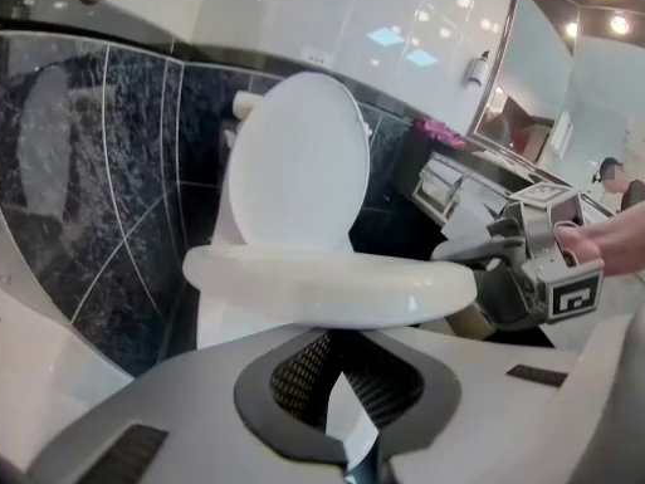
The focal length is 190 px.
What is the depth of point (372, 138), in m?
0.696
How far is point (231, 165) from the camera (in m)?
0.392
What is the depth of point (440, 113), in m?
0.700
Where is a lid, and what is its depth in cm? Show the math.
Location: (299, 156)
Edges: (230, 160), (369, 160)
Size in the image = 369 − 230 = 139 px
True size ≈ 34.6 cm
Distance = focal length × true size ÷ size in the image = 190 × 34.6 ÷ 139 = 47.3 cm
